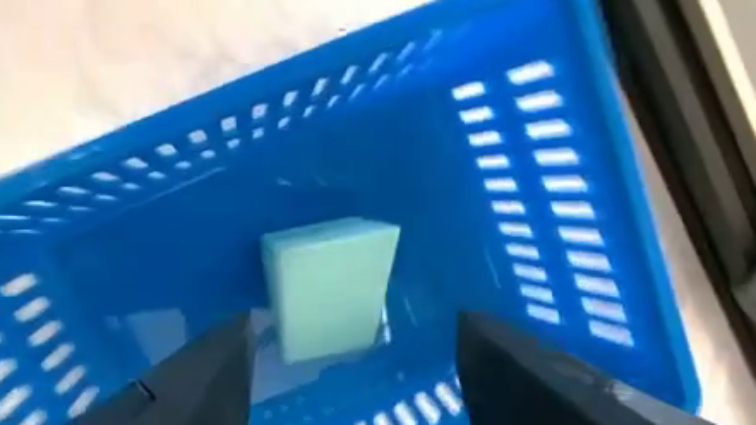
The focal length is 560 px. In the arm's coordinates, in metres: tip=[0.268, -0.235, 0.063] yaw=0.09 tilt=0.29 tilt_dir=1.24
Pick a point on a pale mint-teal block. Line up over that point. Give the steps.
Pale mint-teal block: pixel (328, 259)
Spot straight below the gripper: (335, 296)
Offset right in the picture ≈ -0.003 m
Offset up in the picture ≈ 0.010 m
Picture right, in the arm's axes = (cos(yaw), sin(yaw)) = (cos(0.09), sin(0.09)) = (0.996, 0.090)
Picture up, in the arm's axes = (-sin(yaw), cos(yaw)) = (-0.090, 0.996)
Move = offset right · picture right + offset up · picture up = -0.003 · (0.996, 0.090) + 0.010 · (-0.090, 0.996) = (-0.004, 0.010) m
Goal = tip + move = (0.268, -0.235) + (-0.004, 0.010) = (0.264, -0.225) m
Distance to move = √((-0.004)² + 0.010²) = 0.011 m
Lined up to begin with (within 0.02 m)? 0.011 < 0.02, so yes
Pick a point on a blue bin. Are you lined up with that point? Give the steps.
Blue bin: pixel (439, 127)
Spot straight below the gripper: (335, 296)
Offset right in the picture ≈ 0.035 m
Offset up in the picture ≈ 0.048 m
Picture right, in the arm's axes = (cos(yaw), sin(yaw)) = (cos(0.09), sin(0.09)) = (0.996, 0.090)
Picture up, in the arm's axes = (-sin(yaw), cos(yaw)) = (-0.090, 0.996)
Move = offset right · picture right + offset up · picture up = 0.035 · (0.996, 0.090) + 0.048 · (-0.090, 0.996) = (0.031, 0.051) m
Goal = tip + move = (0.268, -0.235) + (0.031, 0.051) = (0.299, -0.184) m
Distance to move = √(0.031² + 0.051²) = 0.060 m
Lined up (within 0.02 m)? 0.060 ≥ 0.02, so no
